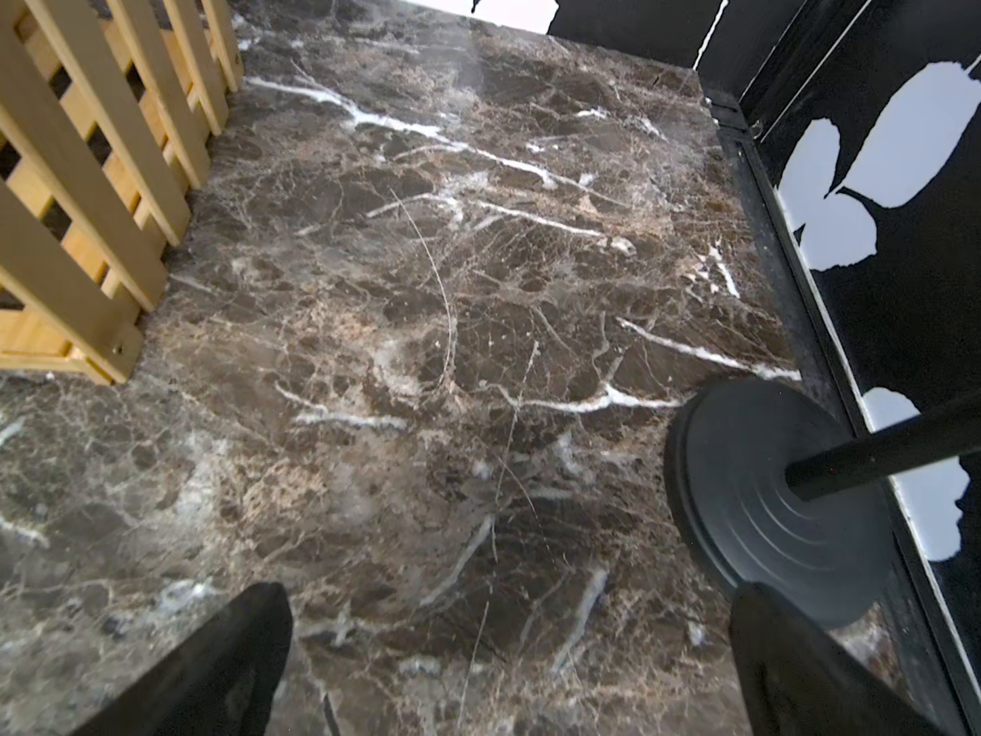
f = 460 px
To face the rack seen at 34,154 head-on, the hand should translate 15 cm to the left and 7 cm up.
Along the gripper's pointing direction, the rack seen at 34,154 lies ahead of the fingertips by 9 cm.
